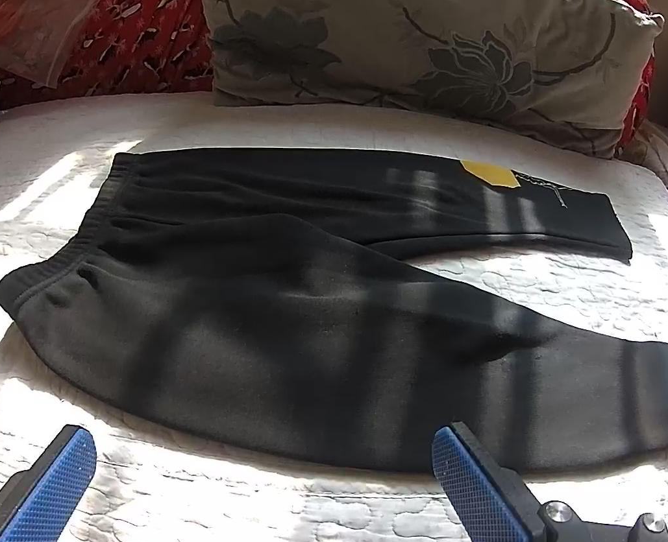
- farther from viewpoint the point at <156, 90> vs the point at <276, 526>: the point at <156, 90>
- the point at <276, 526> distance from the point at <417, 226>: 23.6 cm
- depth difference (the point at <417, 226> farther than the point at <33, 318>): 11.1 cm
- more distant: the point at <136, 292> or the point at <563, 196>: the point at <563, 196>
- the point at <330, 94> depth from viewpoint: 50.3 cm
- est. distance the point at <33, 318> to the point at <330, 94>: 44.4 cm
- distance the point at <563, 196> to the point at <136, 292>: 43.8 cm
